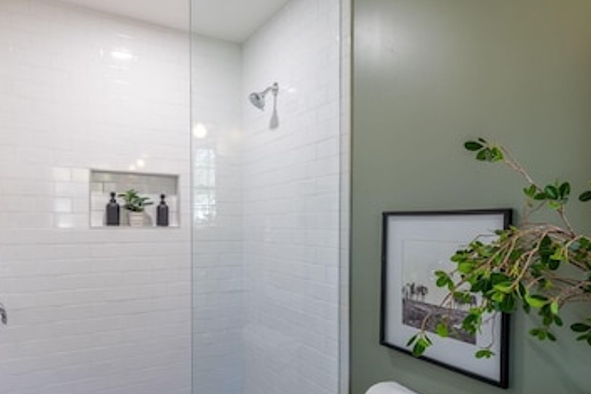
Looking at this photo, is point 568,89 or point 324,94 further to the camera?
point 324,94

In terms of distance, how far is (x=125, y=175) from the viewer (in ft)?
8.37

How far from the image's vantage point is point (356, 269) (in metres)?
1.83

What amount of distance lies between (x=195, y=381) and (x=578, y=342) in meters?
1.74

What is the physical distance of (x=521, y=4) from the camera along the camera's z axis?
1.23 metres

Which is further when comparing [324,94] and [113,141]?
[113,141]

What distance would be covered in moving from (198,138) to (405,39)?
3.63 feet

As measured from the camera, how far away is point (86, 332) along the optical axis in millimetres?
2318

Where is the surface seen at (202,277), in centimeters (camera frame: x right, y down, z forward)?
(-49, 44, 214)

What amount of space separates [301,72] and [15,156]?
157 centimetres

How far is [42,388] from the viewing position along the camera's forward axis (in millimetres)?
2188

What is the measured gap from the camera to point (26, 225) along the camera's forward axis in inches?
87.9

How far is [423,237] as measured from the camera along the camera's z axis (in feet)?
4.84

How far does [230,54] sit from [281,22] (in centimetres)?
32

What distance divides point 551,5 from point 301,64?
122cm

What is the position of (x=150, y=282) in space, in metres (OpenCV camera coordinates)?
(-0.90, 0.54, 2.51)

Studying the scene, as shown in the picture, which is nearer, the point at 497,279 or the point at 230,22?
the point at 497,279

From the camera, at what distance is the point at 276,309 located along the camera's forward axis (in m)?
2.16

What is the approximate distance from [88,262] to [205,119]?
1087 mm

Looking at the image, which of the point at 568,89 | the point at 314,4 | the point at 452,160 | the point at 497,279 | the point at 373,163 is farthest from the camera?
the point at 314,4

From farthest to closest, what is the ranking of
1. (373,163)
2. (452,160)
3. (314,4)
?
(314,4) > (373,163) > (452,160)

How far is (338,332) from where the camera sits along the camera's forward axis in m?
1.87

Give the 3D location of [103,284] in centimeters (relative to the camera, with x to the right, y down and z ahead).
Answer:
(-112, 53, 239)
